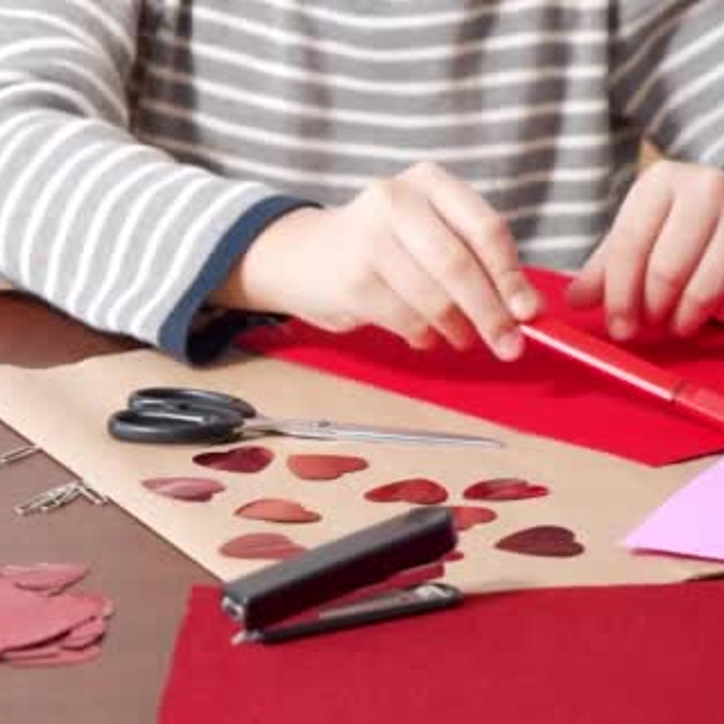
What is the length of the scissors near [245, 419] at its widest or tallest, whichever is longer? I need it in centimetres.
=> 15.8 centimetres
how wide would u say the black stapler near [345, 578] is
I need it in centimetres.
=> 2.9 centimetres
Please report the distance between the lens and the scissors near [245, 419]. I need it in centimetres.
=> 113.5 centimetres
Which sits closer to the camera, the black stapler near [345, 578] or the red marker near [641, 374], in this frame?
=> the black stapler
